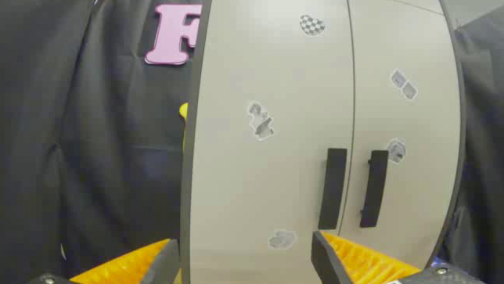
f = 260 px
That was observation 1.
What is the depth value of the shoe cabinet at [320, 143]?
16in.
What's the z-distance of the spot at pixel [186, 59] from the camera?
35in.
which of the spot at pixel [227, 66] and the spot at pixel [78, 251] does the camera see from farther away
The spot at pixel [78, 251].
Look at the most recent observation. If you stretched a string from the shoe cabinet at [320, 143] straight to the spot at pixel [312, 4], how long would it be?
11in.
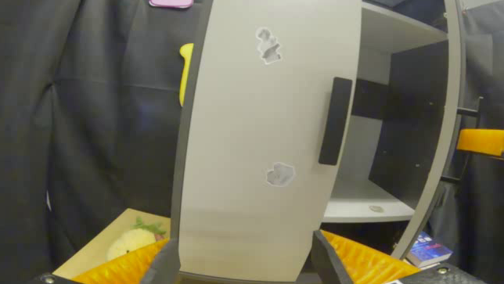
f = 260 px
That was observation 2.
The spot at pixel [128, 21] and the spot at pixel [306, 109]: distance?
31in.
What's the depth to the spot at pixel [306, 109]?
15in.
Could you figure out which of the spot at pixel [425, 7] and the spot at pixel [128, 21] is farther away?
The spot at pixel [128, 21].
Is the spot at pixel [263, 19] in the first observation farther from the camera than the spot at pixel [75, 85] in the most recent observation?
No.
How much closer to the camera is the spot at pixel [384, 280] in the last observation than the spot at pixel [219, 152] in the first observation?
12in.
